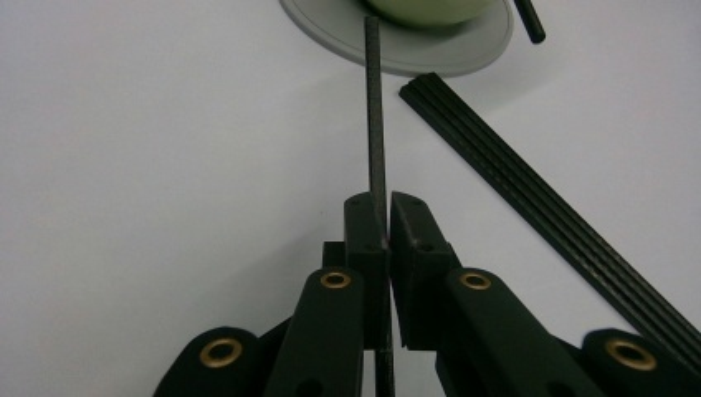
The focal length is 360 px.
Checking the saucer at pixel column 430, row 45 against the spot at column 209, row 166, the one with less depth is the spot at column 209, row 166.
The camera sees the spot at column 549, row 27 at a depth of 9.8 inches.
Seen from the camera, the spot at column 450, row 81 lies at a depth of 8.0 inches.
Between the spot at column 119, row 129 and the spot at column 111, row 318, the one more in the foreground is the spot at column 111, row 318.
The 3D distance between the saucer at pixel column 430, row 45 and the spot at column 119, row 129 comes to 6.6 inches.
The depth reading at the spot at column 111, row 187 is 5.5 inches.
